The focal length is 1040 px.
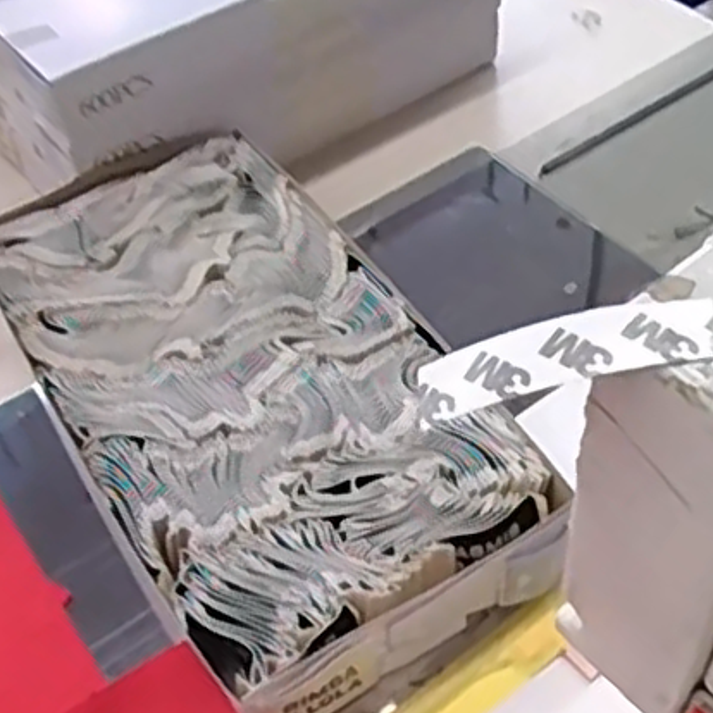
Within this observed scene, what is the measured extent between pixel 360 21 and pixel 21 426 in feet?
1.02

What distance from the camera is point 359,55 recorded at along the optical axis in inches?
25.53

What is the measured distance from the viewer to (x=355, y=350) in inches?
18.95

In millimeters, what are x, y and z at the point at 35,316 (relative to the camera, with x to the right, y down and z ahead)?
(-155, -19, 512)

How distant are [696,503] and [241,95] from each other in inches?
18.27

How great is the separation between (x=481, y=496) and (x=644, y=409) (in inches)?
9.02

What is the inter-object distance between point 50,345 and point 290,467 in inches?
5.48

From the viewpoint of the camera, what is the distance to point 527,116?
2.320 ft

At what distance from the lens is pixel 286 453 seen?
0.45 meters

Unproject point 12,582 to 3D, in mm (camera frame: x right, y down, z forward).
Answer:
(-148, 98, 453)

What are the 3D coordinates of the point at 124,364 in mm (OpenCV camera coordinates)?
(-107, 4, 489)

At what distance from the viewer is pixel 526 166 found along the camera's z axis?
634 mm

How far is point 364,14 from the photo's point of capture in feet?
2.06

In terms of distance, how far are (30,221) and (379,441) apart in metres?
0.24

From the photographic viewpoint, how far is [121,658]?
42.8cm

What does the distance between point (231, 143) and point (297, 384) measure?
0.602 ft

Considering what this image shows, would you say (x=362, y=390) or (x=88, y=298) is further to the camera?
(x=88, y=298)

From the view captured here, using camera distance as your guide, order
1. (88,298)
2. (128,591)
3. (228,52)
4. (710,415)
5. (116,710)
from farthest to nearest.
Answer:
(228,52), (88,298), (128,591), (116,710), (710,415)

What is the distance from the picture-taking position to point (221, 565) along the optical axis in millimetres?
412

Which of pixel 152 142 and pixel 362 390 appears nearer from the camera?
pixel 362 390

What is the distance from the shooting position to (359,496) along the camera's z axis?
0.43 meters

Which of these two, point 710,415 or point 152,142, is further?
point 152,142

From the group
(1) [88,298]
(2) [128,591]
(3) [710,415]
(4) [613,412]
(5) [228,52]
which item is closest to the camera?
(3) [710,415]
